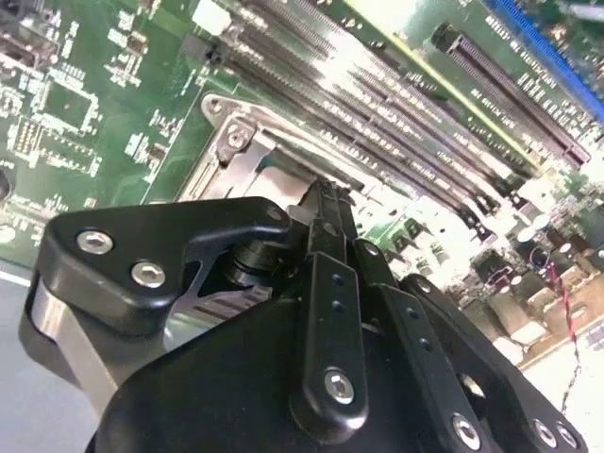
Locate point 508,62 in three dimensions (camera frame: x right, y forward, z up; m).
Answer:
(0.081, 0.144, 0.063)

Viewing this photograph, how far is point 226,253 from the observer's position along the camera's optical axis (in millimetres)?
106

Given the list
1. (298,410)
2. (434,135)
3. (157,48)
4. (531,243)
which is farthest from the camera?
(531,243)

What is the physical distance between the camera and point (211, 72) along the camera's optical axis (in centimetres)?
13.6

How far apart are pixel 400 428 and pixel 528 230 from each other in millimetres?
156

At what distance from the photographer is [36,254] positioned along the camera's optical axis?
0.176m

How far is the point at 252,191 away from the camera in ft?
0.520

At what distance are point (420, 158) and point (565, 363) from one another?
13.8 cm

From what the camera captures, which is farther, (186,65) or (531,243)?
(531,243)

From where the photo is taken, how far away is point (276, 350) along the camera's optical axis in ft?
0.237

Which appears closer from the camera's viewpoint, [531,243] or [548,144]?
[548,144]

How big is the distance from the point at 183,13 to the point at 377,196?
10.6cm

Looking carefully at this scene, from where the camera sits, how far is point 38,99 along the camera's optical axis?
0.446 feet

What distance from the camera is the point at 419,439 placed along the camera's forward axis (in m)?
0.064

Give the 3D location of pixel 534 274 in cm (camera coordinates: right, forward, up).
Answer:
(13.1, 20.8, -2.8)

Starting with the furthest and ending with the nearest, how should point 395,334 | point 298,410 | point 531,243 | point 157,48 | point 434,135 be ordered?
point 531,243 > point 434,135 > point 157,48 > point 395,334 > point 298,410

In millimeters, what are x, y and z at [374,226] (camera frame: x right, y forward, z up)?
(36, 184, -1)

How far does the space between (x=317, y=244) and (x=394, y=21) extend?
8.6 centimetres

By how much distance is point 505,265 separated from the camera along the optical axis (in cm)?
20.2

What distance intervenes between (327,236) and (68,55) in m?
0.109

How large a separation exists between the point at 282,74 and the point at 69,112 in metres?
0.082

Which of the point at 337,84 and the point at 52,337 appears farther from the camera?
the point at 337,84

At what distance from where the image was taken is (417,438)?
0.064m
